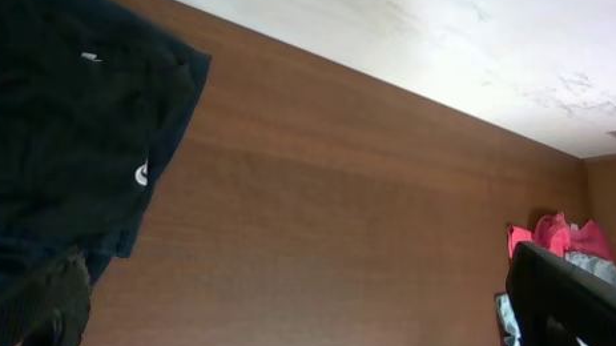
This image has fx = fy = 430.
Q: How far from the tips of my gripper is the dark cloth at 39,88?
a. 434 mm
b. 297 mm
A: b.
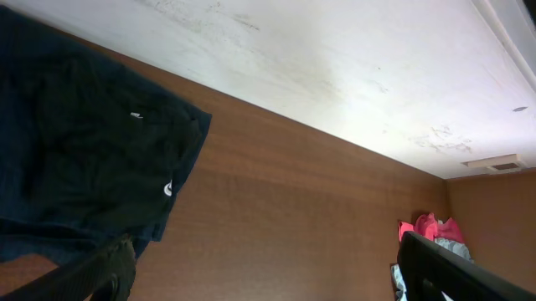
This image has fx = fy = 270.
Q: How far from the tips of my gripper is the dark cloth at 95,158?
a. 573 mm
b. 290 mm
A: b.
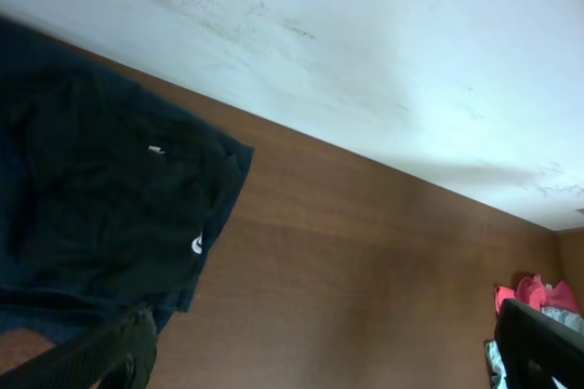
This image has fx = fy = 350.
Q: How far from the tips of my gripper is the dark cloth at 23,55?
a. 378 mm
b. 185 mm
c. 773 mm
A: a.
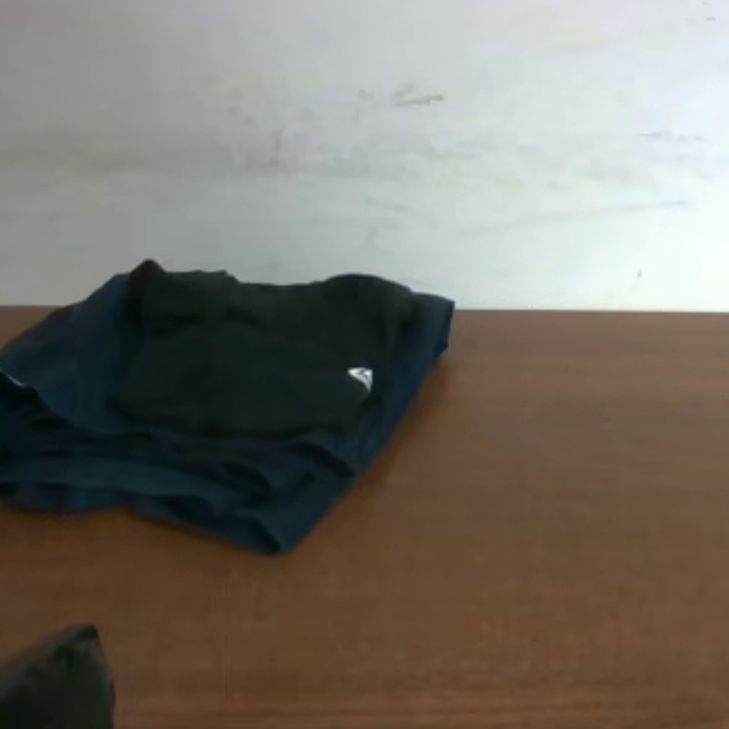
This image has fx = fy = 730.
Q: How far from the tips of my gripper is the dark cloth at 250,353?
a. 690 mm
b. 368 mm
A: b.
